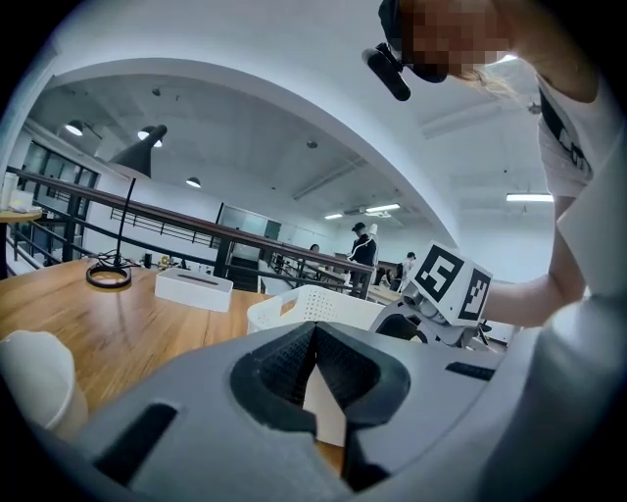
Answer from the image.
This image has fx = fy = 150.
Which is the more distant of pixel [188, 316] and the white box seen at [193, 288]? Format: JSON Answer: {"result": "white box seen at [193, 288]"}
Which is the more distant of pixel [422, 207] and pixel [351, 169]? Format: JSON Answer: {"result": "pixel [351, 169]"}
Which is the more distant of pixel [238, 178] and pixel [400, 175]? Format: JSON Answer: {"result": "pixel [238, 178]"}
Which is the more distant of pixel [391, 136] and pixel [353, 197]? Format: JSON Answer: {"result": "pixel [353, 197]"}
